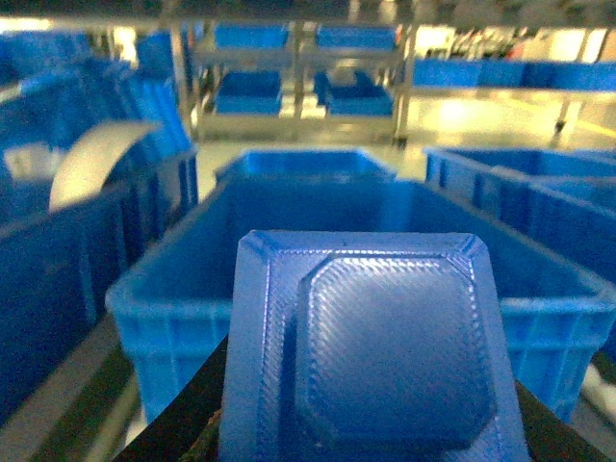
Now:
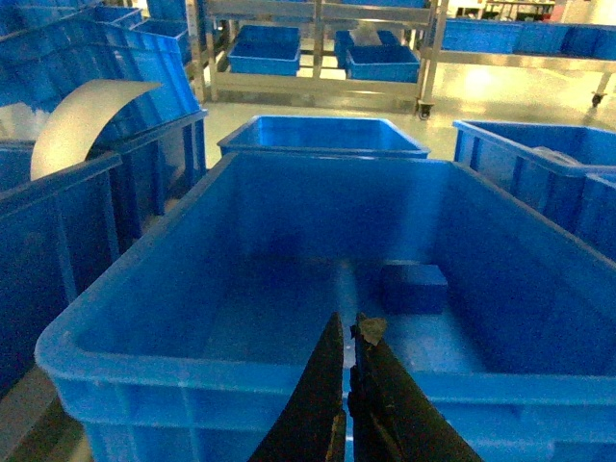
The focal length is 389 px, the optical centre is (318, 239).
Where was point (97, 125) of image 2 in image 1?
[110, 159]
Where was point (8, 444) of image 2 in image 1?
[52, 417]
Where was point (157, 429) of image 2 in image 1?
[192, 357]
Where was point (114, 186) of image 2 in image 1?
[124, 214]
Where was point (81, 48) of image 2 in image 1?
[92, 95]
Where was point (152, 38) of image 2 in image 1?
[151, 85]
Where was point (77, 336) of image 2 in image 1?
[132, 293]
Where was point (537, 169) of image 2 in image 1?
[493, 184]
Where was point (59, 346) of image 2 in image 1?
[122, 297]
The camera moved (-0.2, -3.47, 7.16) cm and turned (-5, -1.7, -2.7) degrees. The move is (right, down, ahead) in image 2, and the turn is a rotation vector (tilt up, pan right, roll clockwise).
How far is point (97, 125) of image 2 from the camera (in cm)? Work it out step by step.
In image 1: (110, 159)
Lens distortion: small
Without the rotation = (110, 159) rotated by (5, 1.7, 2.7) degrees = (125, 115)
Shift in x = 125 − 97 = 28 px
Pixels from centre = 125 − 318 = -193 px
Depth = (focal length × move right − pixels from centre × move ahead) / shift = (389 × (-0.2) − (-193) × 7.16) / 28 = (-77.8 − (-1381.88)) / 28 = 1304.08 / 28 = 46.6 cm
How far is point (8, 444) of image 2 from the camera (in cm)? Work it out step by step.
In image 1: (52, 417)
Lens distortion: small
Without the rotation = (52, 417) rotated by (5, 1.7, 2.7) degrees = (70, 363)
Shift in y = 363 − 444 = -81 px
Pixels from centre = 363 − 239 = 124 px
Depth = (focal length × move down − pixels from centre × move ahead) / shift = (389 × (-3.47) − 124 × 7.16) / (-81) = (-1349.83 − 887.84) / (-81) = -2237.67 / (-81) = 27.6 cm
